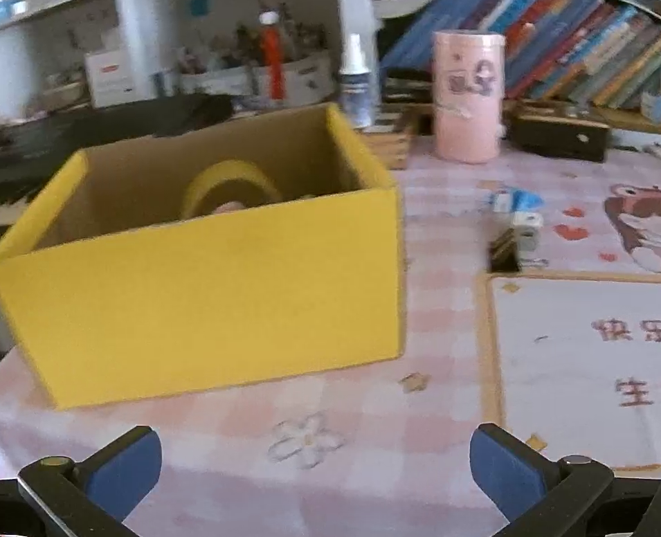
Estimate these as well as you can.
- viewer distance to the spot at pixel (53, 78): 106.7 centimeters
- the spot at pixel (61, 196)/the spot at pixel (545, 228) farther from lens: The spot at pixel (545, 228)
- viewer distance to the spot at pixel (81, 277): 26.7 centimeters
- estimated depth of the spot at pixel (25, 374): 34.8 centimeters
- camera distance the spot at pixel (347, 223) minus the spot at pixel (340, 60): -68.9 centimeters
